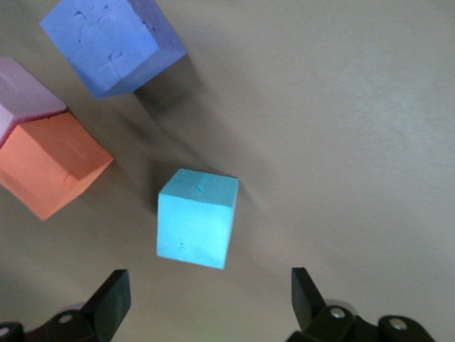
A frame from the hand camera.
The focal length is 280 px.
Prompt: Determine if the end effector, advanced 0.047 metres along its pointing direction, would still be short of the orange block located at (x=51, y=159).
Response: yes

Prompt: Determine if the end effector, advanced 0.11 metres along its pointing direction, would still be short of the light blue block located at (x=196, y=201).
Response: no

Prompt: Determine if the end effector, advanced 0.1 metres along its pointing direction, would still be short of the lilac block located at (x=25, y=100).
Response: no

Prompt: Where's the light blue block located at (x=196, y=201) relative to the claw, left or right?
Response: left

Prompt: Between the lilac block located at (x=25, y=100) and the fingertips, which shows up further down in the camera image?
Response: the fingertips

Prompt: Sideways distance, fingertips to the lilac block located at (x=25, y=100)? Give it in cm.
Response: 16.0 centimetres left

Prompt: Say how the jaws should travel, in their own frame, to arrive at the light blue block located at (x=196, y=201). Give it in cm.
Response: 1.3 centimetres left / 3.2 centimetres up / 4.9 centimetres forward

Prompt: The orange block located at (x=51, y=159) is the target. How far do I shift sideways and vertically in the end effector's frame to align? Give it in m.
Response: 0.130 metres left / 0.063 metres up

